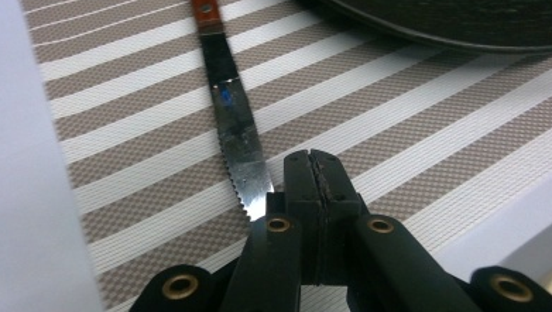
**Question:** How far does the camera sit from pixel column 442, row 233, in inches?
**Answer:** approximately 4.2 in

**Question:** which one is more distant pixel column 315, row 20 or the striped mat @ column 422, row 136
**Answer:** pixel column 315, row 20

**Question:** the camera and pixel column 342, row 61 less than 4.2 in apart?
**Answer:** no

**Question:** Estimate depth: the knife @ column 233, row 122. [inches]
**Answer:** approximately 4.9 in

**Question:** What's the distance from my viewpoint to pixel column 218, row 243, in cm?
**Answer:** approximately 10.5 cm

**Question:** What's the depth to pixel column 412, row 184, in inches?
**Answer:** approximately 4.6 in

